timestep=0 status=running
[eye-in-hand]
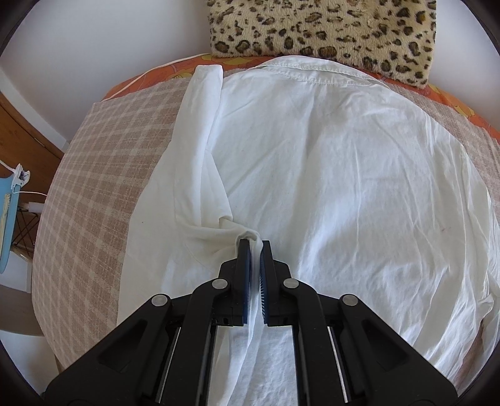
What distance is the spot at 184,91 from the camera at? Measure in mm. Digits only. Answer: 234
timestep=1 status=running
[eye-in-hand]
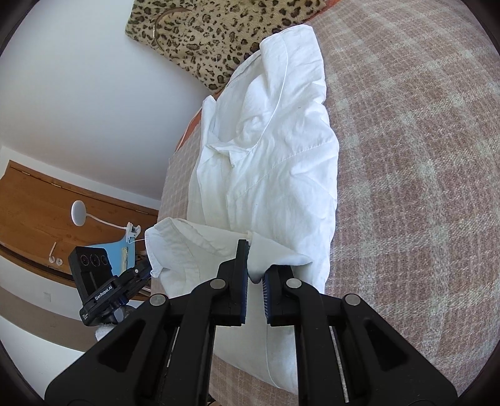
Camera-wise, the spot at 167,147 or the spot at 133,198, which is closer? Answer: spot at 167,147
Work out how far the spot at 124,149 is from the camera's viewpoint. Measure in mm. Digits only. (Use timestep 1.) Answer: 857
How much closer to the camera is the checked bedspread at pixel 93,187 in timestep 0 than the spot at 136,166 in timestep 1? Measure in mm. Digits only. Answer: 839
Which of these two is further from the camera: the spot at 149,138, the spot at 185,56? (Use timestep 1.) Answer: spot at 149,138
